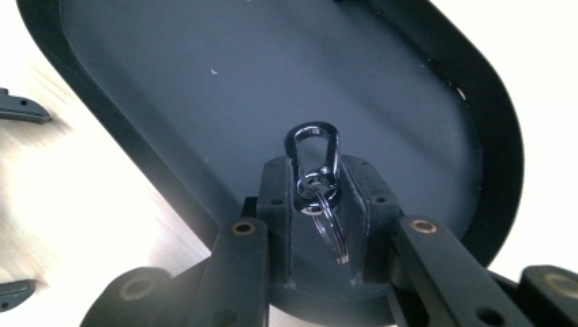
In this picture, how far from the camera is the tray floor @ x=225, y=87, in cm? 16.9 centimeters.
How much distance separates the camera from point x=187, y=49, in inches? 6.8 inches.
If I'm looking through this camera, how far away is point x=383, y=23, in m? 0.166 meters.
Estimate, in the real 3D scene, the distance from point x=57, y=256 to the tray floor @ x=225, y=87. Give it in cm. 13.7 centimeters.
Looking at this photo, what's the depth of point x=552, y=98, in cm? 16.3 centimeters.
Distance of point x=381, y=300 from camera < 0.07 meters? No.
